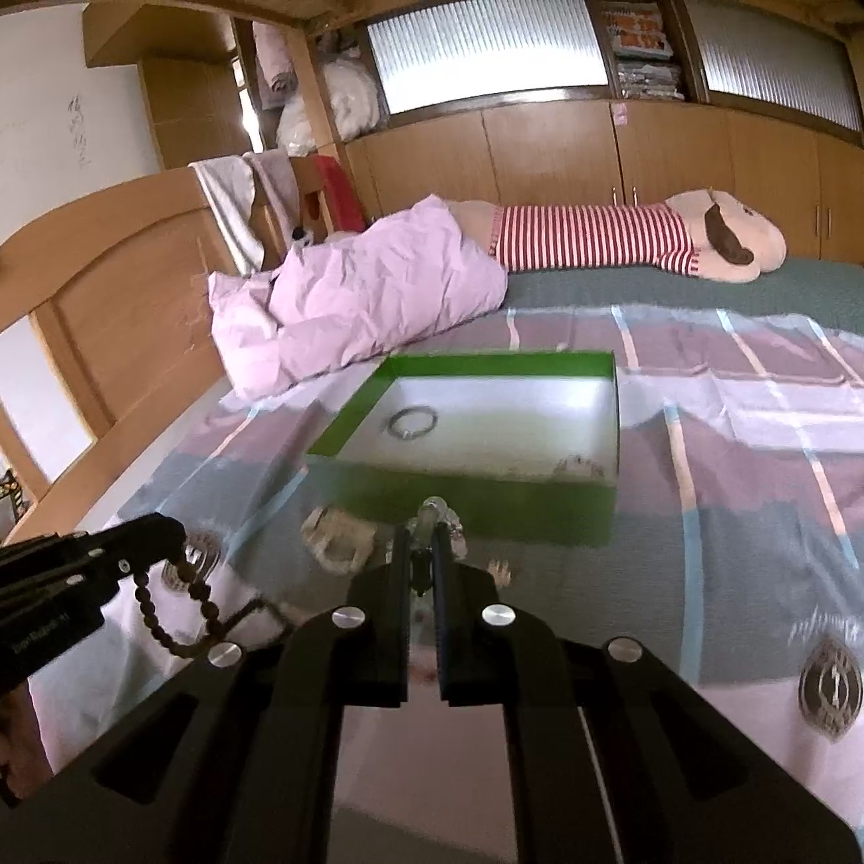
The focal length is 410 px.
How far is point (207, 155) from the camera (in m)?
1.73
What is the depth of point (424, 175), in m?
1.08
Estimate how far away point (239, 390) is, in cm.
64.5
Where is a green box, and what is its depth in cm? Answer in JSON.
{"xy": [508, 412], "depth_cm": 47.0}
